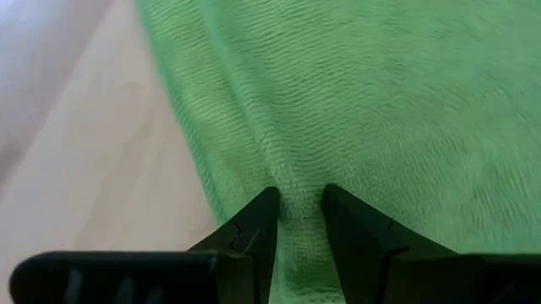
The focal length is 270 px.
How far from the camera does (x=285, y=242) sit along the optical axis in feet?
0.35

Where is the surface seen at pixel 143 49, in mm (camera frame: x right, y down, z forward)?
(-61, -50, 129)

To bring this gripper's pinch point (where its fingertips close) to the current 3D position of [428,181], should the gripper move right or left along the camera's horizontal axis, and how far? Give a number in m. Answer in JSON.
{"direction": "right", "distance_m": 0.051}

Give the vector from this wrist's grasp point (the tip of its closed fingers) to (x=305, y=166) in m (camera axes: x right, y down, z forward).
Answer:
(0.003, -0.014, 0.000)

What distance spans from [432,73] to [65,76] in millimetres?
167

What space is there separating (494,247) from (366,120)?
6.9 centimetres

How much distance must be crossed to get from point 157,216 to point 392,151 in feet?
0.34

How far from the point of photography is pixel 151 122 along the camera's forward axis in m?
0.12

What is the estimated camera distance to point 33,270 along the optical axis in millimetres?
35

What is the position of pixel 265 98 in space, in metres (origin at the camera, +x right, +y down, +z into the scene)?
(-0.003, -0.024, 0.114)

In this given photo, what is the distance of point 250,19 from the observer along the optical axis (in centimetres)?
11.8

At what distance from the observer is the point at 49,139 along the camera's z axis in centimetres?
13.0

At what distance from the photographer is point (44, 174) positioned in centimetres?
12.8

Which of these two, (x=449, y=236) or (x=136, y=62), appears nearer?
(x=449, y=236)

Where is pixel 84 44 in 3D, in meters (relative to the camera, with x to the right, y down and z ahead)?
(-0.092, -0.054, 0.132)

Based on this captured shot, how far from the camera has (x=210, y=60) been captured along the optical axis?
4.73 inches

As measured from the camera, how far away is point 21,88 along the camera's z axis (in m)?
0.13

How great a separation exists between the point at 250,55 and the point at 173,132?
48 millimetres

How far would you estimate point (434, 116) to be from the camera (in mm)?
109

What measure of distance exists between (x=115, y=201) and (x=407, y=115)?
13.2cm

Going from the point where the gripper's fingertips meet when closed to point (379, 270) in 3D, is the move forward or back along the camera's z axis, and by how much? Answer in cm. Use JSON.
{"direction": "back", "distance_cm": 4.8}

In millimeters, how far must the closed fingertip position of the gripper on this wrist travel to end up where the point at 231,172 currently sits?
31

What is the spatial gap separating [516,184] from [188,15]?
0.502 feet
